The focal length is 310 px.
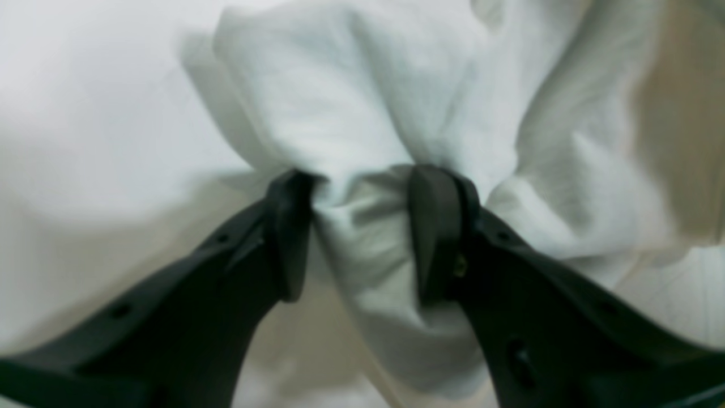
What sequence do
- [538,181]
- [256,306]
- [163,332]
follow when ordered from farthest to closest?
[538,181] > [256,306] > [163,332]

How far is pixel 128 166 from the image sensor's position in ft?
0.330

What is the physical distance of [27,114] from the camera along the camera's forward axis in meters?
0.095

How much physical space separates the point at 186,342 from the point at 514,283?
73mm

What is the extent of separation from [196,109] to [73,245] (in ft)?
0.193

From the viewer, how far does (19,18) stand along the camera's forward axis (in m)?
0.095

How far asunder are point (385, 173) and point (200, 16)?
0.271 feet

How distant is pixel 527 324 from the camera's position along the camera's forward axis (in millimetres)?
69

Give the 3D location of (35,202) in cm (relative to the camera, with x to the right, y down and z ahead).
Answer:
(-10.6, -0.2, 9.6)

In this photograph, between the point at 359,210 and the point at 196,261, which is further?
the point at 359,210

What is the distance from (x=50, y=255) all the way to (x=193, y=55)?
7.9cm

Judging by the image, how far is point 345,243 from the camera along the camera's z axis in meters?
0.102

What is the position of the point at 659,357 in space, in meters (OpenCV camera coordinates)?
(0.045, 0.023, 0.046)

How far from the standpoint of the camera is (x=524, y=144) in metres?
0.120

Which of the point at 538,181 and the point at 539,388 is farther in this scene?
the point at 538,181

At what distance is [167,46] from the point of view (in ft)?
0.335

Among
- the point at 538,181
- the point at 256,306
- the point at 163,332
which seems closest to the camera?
the point at 163,332

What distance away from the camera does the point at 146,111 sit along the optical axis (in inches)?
3.99

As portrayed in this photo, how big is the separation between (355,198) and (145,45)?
8.6 cm

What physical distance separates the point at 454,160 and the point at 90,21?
12.9 centimetres

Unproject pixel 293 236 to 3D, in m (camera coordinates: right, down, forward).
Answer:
(-0.022, 0.009, 0.092)

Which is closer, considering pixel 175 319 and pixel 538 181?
pixel 175 319

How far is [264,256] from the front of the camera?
0.085 m
